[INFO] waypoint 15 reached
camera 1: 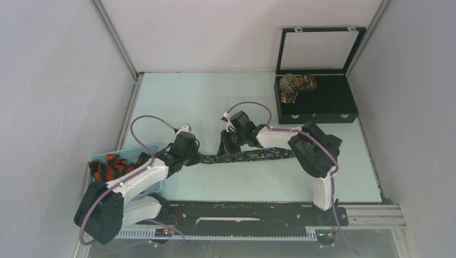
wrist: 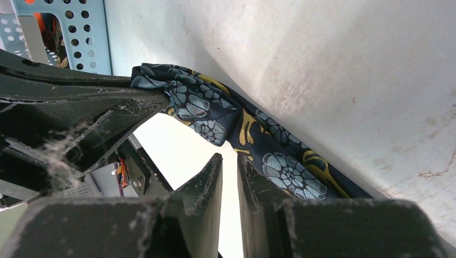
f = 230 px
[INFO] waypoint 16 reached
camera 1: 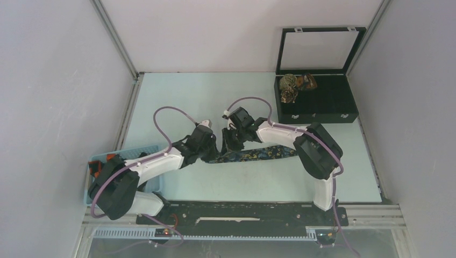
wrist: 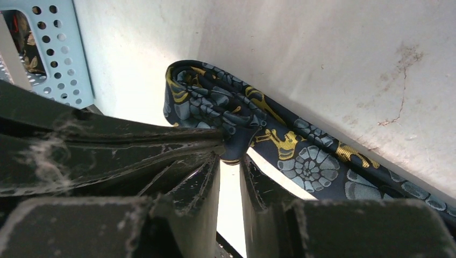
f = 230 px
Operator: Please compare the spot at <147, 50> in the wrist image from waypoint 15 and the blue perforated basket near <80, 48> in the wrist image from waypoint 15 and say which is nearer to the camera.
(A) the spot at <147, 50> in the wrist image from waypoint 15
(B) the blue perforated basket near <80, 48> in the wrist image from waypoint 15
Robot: A
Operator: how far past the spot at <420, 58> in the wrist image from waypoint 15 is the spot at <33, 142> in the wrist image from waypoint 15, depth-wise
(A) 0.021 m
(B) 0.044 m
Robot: B
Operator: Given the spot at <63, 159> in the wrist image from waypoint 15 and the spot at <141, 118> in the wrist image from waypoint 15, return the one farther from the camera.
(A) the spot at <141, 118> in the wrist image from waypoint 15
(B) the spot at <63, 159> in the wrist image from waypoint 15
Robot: A
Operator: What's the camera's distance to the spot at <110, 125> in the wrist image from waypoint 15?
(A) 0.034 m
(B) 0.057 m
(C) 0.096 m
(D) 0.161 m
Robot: D
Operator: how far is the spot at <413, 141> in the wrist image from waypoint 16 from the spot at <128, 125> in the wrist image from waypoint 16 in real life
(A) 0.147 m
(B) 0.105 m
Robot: A
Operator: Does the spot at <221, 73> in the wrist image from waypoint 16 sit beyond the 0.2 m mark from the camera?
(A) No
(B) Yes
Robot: A
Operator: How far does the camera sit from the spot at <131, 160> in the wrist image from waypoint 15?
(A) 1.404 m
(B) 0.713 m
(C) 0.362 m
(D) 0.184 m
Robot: C
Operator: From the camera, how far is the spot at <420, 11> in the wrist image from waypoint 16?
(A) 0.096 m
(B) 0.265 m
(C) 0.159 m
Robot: A
